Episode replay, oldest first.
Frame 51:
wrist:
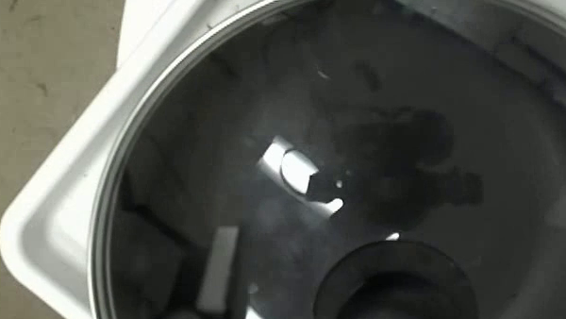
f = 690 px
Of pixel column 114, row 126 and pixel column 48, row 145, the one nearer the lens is pixel column 114, row 126.
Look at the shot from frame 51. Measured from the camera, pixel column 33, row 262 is 16.1 inches away.
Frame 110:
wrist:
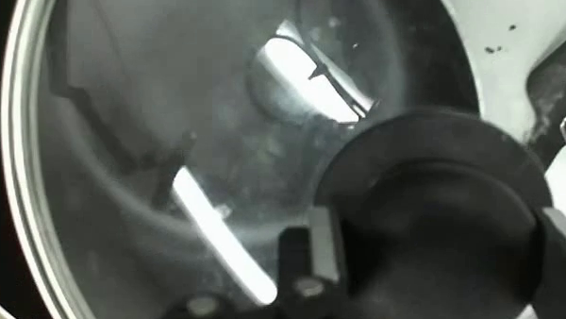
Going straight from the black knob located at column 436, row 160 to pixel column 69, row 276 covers 5.7 inches.
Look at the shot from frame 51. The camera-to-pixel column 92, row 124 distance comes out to 15.5 inches.
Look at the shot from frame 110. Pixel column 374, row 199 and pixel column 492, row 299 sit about 1.4 inches from each other.
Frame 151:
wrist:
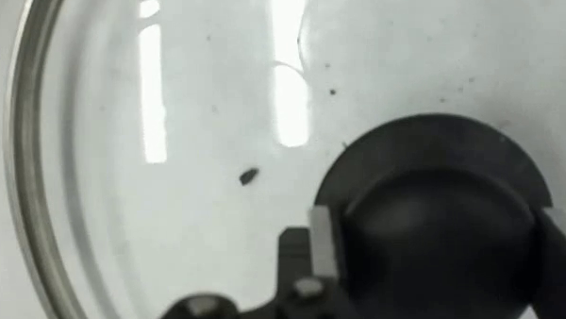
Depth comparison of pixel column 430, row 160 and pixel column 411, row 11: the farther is pixel column 411, row 11.
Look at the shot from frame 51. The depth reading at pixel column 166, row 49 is 15.0 inches.
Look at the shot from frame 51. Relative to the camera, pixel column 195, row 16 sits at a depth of 15.0 inches.
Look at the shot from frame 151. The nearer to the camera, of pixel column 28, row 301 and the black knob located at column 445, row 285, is the black knob located at column 445, row 285.
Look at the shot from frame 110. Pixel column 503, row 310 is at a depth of 6.3 inches.
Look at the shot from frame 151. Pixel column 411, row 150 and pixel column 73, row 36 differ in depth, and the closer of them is pixel column 411, row 150.
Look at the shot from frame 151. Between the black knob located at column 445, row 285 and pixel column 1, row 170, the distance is 6.5 inches.
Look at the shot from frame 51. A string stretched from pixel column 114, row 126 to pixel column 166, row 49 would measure 2.2 inches.
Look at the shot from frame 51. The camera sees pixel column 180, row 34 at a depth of 15.0 inches.
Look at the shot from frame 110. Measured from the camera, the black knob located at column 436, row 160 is 6.5 inches away.
